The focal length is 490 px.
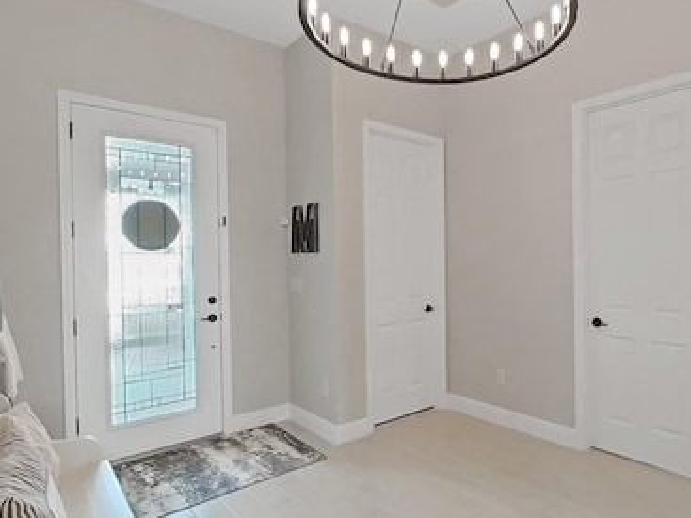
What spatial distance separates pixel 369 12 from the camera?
139 inches

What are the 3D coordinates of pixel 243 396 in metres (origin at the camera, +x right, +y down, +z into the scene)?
(-0.72, 1.05, 3.95)

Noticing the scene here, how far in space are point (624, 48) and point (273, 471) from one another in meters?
3.42

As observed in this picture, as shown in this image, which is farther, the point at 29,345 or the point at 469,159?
the point at 469,159

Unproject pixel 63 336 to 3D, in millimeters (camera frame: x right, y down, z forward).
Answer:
(-1652, 471, 3361)

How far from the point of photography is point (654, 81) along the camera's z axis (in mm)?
2609

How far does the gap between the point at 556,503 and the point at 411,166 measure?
2.69 meters

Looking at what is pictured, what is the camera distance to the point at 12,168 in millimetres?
3239

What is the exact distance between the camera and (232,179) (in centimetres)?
392

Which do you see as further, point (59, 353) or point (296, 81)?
point (296, 81)

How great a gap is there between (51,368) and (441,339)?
2.71 metres

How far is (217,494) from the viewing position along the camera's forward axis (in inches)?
115

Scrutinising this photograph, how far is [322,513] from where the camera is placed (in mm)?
2605

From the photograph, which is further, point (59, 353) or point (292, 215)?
point (292, 215)

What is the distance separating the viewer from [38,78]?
3.31 meters

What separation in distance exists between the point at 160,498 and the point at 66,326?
120 centimetres

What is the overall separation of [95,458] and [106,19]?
8.73 feet

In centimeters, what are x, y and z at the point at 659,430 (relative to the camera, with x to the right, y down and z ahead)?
(193, 105, 268)

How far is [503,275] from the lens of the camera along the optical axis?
3.64 meters

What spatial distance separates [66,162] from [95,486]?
200cm

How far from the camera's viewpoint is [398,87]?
12.7 feet
